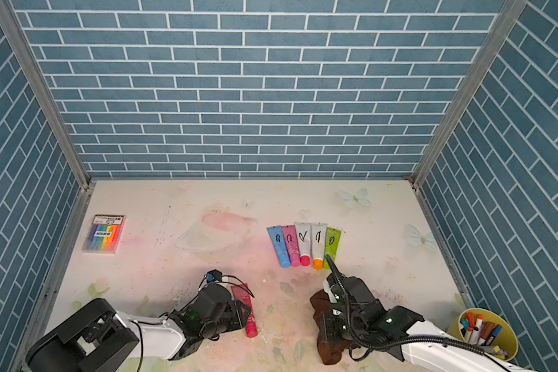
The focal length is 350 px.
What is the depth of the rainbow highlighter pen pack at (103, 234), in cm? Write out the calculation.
Opposite edges: (98, 253), (108, 214)
Physical size ≈ 12.5 cm
Size in pixels = sqrt((108 - 98)^2 + (253 - 214)^2) = 40 px
Distance from the camera = focal length * physical size / size in pixels = 350 * 12.5 / 40 = 109.4 cm
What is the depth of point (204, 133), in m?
1.122
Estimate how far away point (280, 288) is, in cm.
97.2
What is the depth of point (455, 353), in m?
0.523
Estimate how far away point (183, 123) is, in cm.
109.2
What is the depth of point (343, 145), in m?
1.160
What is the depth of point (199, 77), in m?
0.974
